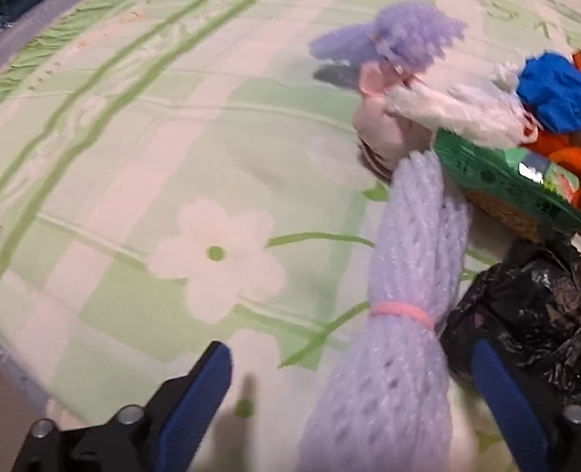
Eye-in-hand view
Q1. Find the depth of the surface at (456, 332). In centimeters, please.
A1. 12.0 centimeters.

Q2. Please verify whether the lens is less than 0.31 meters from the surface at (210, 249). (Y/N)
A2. Y.

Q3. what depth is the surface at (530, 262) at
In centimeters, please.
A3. 10.6 centimeters.

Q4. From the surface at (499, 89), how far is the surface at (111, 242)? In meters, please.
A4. 0.322 meters.

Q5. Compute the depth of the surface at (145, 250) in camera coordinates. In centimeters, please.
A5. 18.1 centimeters.

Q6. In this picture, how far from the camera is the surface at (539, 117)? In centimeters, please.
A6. 16.9 centimeters.

